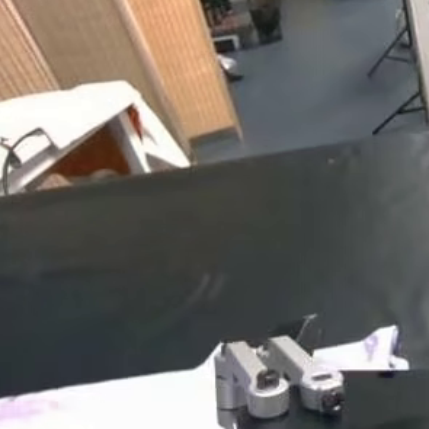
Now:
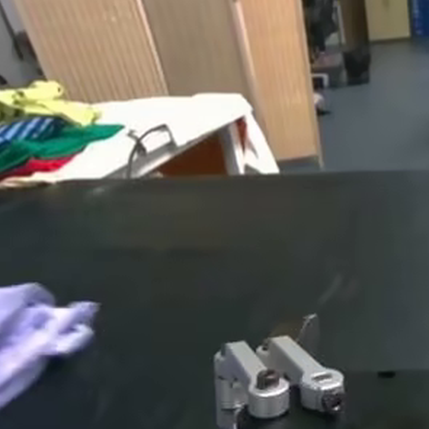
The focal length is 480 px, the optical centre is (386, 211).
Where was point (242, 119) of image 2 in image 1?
[132, 108]
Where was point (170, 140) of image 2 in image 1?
[50, 144]
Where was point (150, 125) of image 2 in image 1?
[23, 131]
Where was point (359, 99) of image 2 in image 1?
[273, 59]
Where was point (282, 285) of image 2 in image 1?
[152, 295]
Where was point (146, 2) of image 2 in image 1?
out of view
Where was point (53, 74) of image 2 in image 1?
out of view
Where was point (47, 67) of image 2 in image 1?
out of view
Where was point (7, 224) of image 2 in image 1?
out of view
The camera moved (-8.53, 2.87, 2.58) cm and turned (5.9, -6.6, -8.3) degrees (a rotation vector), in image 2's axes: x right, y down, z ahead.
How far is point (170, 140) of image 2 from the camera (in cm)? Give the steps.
Match in image 1: (50, 144)
Lens distortion: too large to triangulate
Estimated depth ≈ 101.5 cm
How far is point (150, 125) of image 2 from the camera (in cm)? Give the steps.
Match in image 1: (23, 131)
Lens distortion: too large to triangulate
Estimated depth ≈ 106.2 cm
